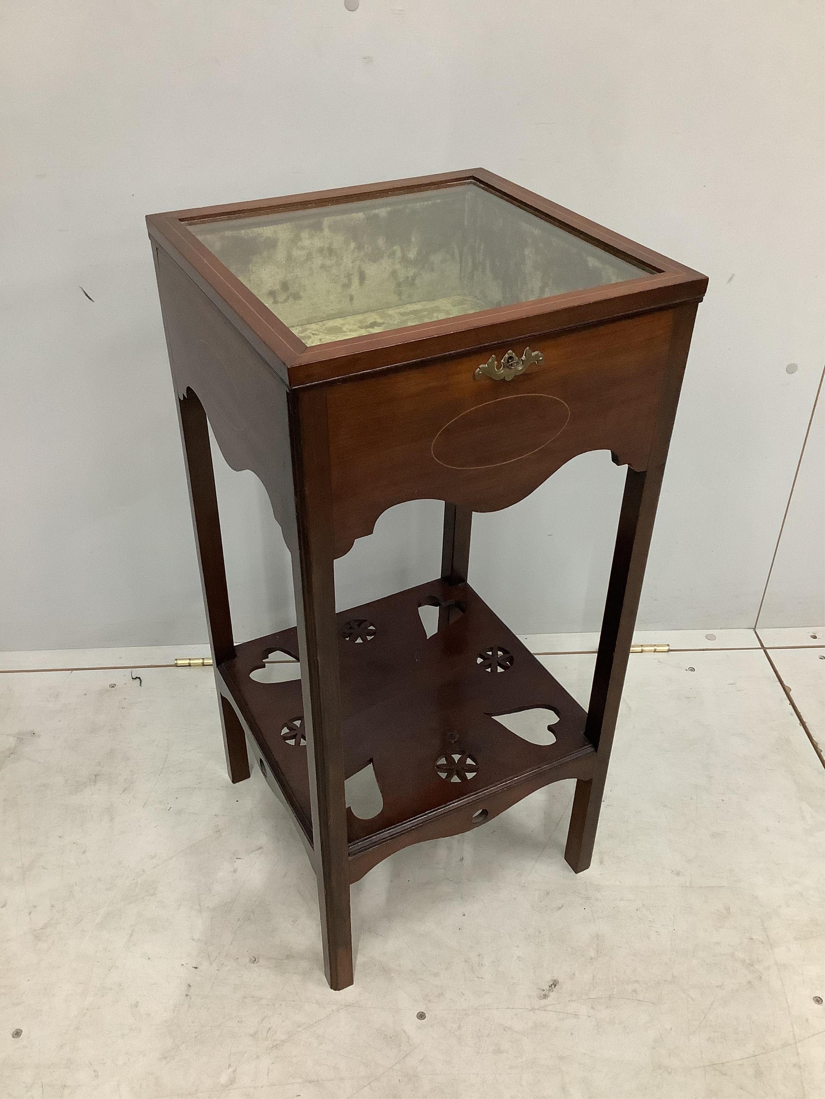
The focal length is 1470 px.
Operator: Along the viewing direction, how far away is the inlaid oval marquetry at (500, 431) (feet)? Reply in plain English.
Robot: I'd estimate 4.6 feet.
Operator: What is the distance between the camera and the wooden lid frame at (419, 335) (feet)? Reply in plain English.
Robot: Roughly 4.3 feet.
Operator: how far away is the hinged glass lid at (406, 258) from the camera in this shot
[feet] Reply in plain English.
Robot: Roughly 5.3 feet.
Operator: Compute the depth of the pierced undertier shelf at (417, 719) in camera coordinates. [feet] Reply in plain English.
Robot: It's 6.0 feet away.
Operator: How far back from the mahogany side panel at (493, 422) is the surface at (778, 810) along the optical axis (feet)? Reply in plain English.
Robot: About 2.0 feet further away.
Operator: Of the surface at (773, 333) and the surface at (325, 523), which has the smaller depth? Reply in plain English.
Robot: That would be the surface at (325, 523).
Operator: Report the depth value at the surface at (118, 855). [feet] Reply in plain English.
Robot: Looks like 6.3 feet.
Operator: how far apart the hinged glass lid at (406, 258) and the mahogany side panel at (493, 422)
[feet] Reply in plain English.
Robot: Best guess: 1.0 feet.
